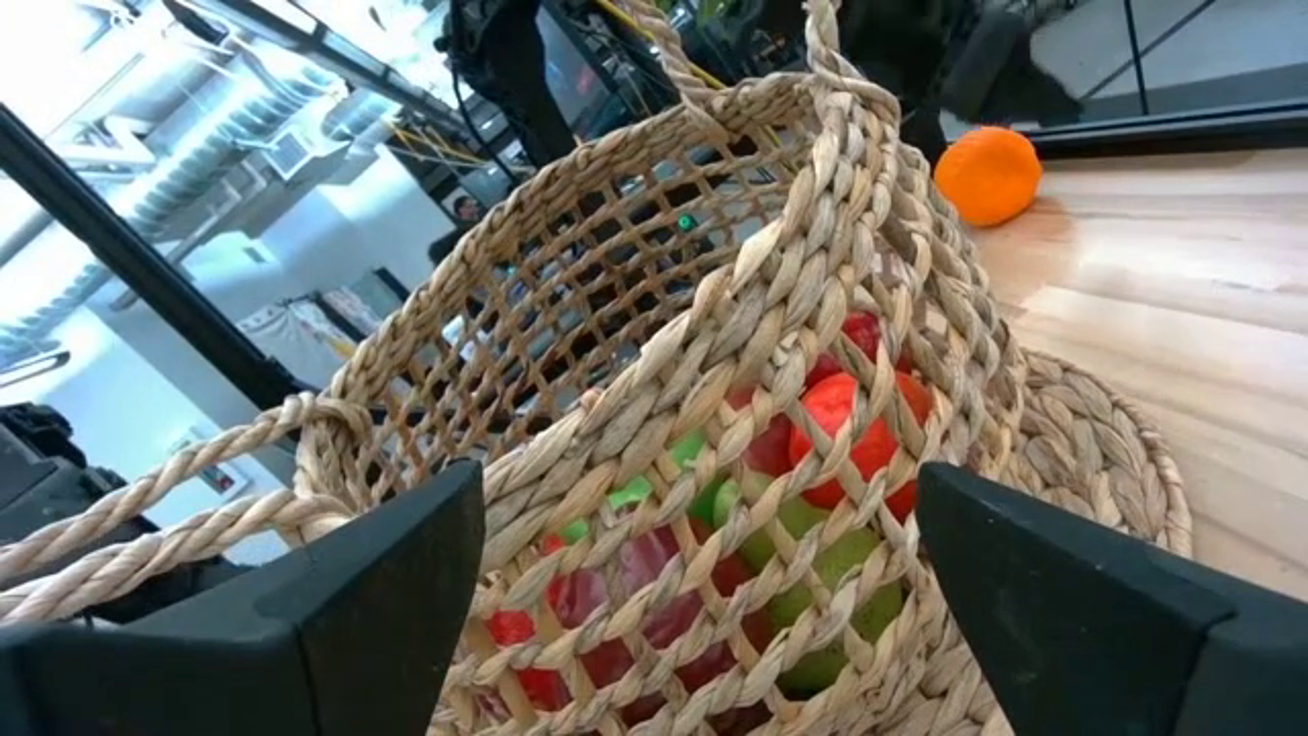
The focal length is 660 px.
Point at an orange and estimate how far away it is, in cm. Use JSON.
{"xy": [988, 170], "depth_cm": 50.6}
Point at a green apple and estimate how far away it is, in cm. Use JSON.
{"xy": [814, 671], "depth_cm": 18.8}
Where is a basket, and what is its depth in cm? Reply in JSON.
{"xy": [650, 289], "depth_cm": 43.6}
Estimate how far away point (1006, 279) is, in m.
0.447
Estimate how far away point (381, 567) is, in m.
0.070
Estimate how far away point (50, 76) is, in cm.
342.4
